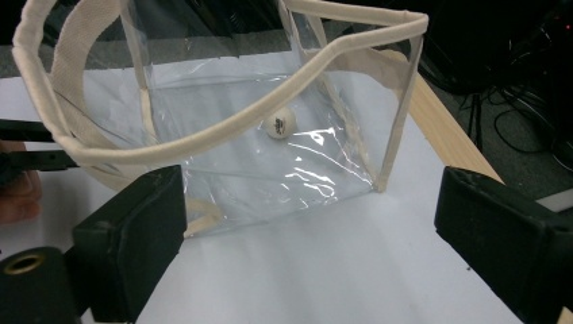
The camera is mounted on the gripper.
(1) Give me the depth of point (535, 68). I need it in millimetres.
Solution: 1515 millimeters
(2) distance camera point (426, 212)
I need it in millimetres.
Solution: 345 millimeters
(3) Give me the range from the camera to point (515, 83). I need it in millimetres.
Solution: 1551 millimeters
(4) Measure the straight-line distance from point (535, 68) to point (515, 83). I need it in millimetres.
Solution: 107 millimeters
